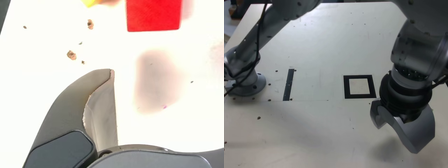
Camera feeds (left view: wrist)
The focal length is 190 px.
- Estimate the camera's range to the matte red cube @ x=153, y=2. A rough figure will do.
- around 13 centimetres
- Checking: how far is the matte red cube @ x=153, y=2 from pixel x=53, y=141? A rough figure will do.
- around 11 centimetres
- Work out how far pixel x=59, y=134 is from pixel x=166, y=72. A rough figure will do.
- around 15 centimetres
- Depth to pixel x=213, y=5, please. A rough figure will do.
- around 16 centimetres
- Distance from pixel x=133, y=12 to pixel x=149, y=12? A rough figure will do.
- around 1 centimetre
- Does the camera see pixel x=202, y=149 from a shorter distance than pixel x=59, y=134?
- nope
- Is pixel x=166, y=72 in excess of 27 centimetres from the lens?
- nope
